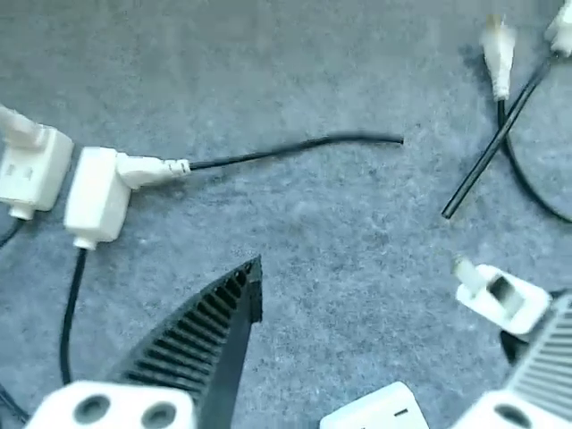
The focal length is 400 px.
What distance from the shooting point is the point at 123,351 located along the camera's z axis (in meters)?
0.226

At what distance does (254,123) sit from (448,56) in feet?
0.415

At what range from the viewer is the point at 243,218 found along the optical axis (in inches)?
9.33

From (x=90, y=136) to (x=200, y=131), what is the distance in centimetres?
7.2

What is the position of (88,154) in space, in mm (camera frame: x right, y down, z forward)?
(-110, -34, 225)

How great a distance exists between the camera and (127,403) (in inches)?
2.82

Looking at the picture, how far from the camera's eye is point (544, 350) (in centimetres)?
8.8

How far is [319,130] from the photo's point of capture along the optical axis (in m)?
0.246

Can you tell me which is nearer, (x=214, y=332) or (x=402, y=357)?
(x=214, y=332)

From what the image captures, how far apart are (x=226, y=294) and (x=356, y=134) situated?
0.157m

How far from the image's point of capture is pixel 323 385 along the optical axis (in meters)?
0.211

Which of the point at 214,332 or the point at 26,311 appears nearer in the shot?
the point at 214,332

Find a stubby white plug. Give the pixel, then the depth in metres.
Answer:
[496, 299], 0.110 metres

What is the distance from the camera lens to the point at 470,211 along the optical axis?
225mm

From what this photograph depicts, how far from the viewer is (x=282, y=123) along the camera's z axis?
24.9 centimetres

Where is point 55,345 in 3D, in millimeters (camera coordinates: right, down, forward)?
(-131, 74, 230)

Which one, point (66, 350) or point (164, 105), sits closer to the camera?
point (66, 350)

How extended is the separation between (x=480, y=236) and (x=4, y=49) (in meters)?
0.336
